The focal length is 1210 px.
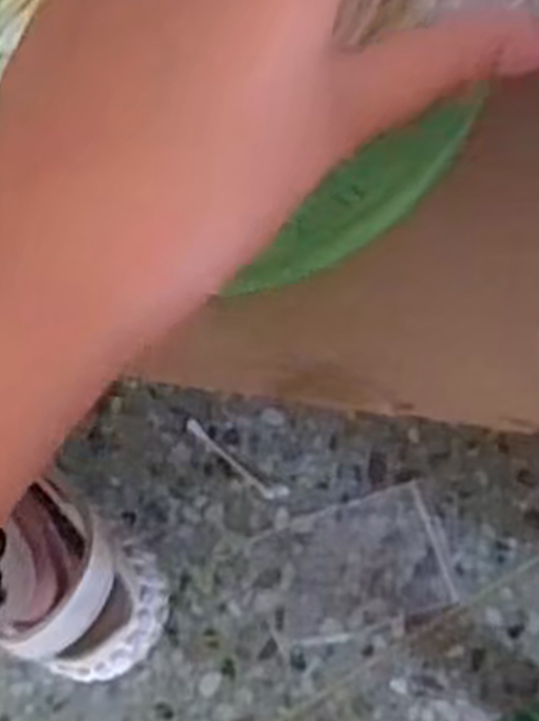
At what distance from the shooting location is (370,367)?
35.9 cm

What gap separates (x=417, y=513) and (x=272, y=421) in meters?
0.11

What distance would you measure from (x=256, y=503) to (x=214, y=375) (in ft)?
1.49

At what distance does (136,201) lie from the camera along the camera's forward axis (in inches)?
8.88

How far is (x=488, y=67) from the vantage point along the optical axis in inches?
10.40

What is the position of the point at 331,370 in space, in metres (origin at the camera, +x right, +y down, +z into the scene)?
(0.018, 0.003, 0.358)

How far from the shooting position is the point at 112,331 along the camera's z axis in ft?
0.75

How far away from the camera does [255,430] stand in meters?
0.80

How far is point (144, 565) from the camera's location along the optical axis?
2.368 feet

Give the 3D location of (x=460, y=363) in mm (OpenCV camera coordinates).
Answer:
(55, 1, 360)

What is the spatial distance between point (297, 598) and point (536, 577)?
0.498 ft

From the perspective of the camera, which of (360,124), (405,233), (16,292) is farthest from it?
(405,233)

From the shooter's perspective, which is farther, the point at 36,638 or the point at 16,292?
the point at 36,638

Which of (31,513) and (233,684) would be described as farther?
(233,684)

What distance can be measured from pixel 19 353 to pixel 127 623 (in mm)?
500

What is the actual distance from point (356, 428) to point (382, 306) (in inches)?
17.62

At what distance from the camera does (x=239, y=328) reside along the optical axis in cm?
35.3

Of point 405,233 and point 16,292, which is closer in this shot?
point 16,292

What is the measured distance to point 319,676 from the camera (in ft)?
2.60

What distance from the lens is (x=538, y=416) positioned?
36.1 centimetres

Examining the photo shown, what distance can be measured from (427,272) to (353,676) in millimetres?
490

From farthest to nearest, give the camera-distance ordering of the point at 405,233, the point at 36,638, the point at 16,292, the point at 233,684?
1. the point at 233,684
2. the point at 36,638
3. the point at 405,233
4. the point at 16,292

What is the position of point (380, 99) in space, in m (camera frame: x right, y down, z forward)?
(0.023, -0.053, 0.246)
